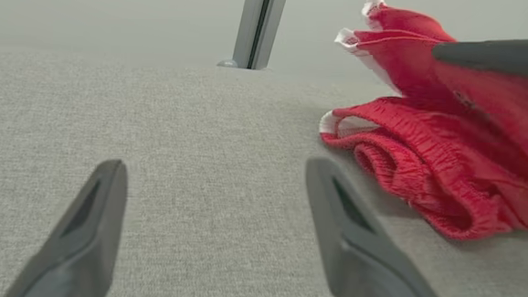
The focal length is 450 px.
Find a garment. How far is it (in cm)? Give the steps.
Pixel: (480, 146)
Edge pixels: (431, 223), (501, 74)
Apparent size = √((501 − 431)² + (223 − 74)²) = 165 px
Real size ≈ 9.5 cm
Depth = focal length × real size ÷ apparent size = 450 × 9.5 ÷ 165 = 25.9 cm
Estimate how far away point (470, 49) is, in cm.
24.8
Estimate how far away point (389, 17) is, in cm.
30.3
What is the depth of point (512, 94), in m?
0.242
